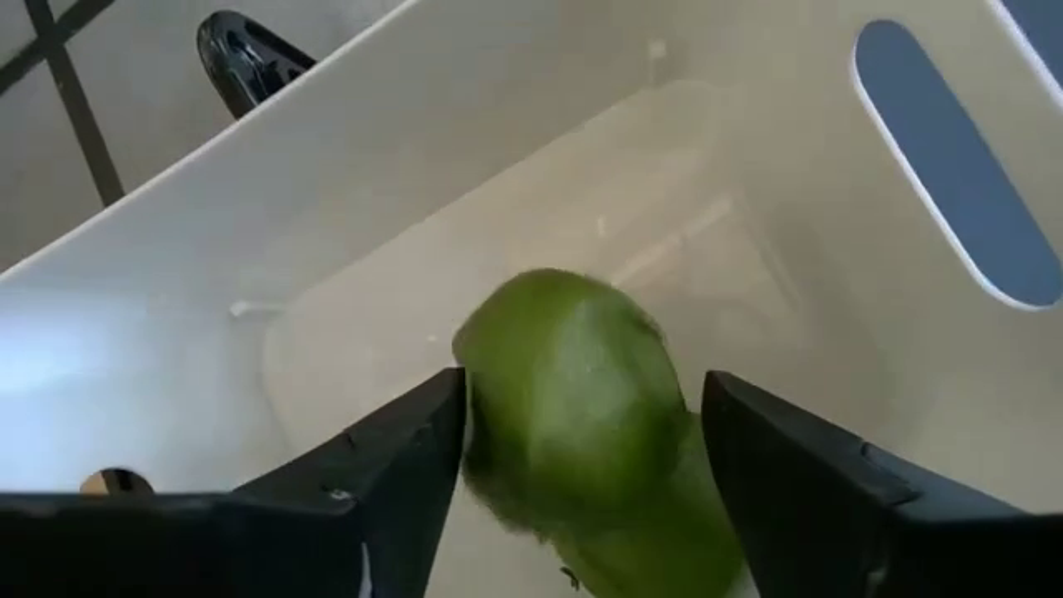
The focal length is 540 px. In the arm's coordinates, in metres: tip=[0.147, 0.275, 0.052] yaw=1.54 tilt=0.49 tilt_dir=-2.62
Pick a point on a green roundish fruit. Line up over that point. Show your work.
Green roundish fruit: pixel (578, 414)
Going straight down, the gripper lands at: (586, 400)
Offset right in the picture ≈ 0.001 m
Offset up in the picture ≈ -0.001 m
Picture right, in the arm's axes = (cos(yaw), sin(yaw)) = (cos(1.54), sin(1.54)) = (0.031, 1.000)
Picture up, in the arm's axes = (-sin(yaw), cos(yaw)) = (-1.000, 0.031)
Move = offset right × picture right + offset up × picture up = 0.001 × (0.031, 1.000) + (-0.001) × (-1.000, 0.031) = (0.001, 0.001) m
Target = tip + move = (0.147, 0.275) + (0.001, 0.001) = (0.148, 0.276) m
Distance to move = √(0.001² + 0.001²) = 0.001 m
Lined up already (within 0.02 m)? 0.001 < 0.02, so yes
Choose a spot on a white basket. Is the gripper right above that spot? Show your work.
White basket: pixel (334, 216)
Going straight down, the gripper lands at: (586, 400)
Offset right in the picture ≈ -0.070 m
Offset up in the picture ≈ 0.046 m
Picture right, in the arm's axes = (cos(yaw), sin(yaw)) = (cos(1.54), sin(1.54)) = (0.031, 1.000)
Picture up, in the arm's axes = (-sin(yaw), cos(yaw)) = (-1.000, 0.031)
Move = offset right × picture right + offset up × picture up = -0.070 × (0.031, 1.000) + 0.046 × (-1.000, 0.031) = (-0.048, -0.069) m
Target = tip + move = (0.147, 0.275) + (-0.048, -0.069) = (0.099, 0.206) m
Distance to move = √((-0.048)² + (-0.069)²) = 0.084 m
Lined up (within 0.02 m)? 0.084 ≥ 0.02, so no
